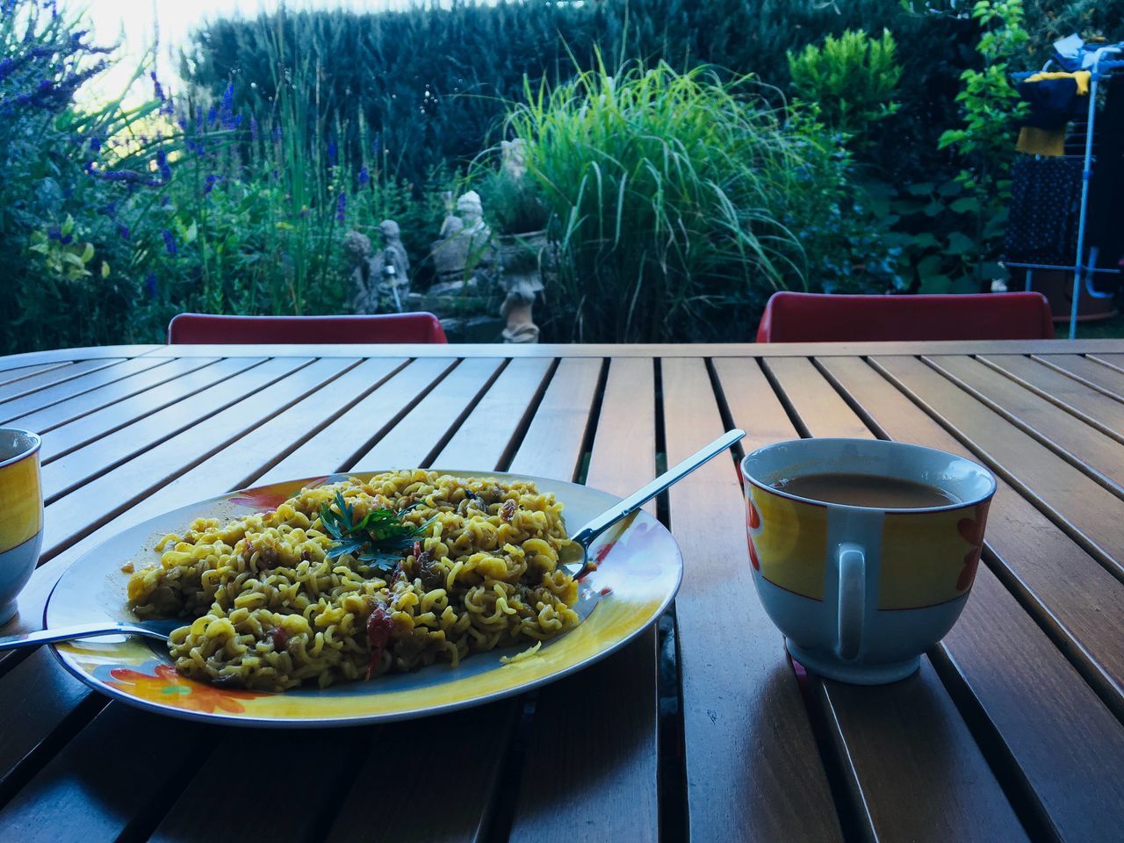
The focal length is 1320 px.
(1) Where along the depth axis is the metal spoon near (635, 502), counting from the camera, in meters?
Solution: 0.535
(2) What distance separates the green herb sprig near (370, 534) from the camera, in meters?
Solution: 0.513
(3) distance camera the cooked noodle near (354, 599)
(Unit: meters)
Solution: 0.488
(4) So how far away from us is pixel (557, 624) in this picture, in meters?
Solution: 0.495
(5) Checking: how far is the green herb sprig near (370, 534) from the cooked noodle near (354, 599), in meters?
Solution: 0.033
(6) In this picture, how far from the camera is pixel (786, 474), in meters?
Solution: 0.514
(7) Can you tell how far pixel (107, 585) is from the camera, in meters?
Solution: 0.510
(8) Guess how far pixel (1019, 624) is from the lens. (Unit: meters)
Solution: 0.511
